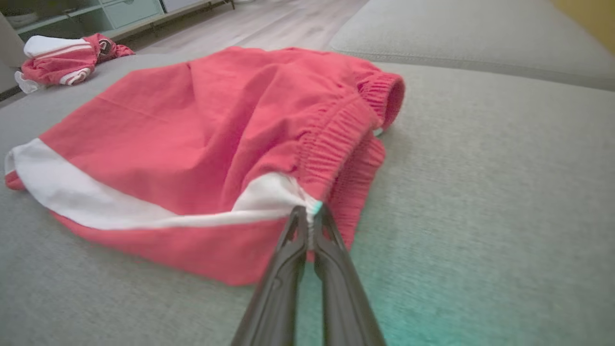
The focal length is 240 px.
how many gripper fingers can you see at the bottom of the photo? there are two gripper fingers.
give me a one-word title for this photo laundry
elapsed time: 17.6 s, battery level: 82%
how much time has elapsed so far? 17.6 seconds have elapsed.
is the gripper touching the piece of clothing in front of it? yes, the tips of the gripper are at the edge of the fabric.
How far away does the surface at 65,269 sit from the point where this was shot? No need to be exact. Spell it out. fourteen centimetres
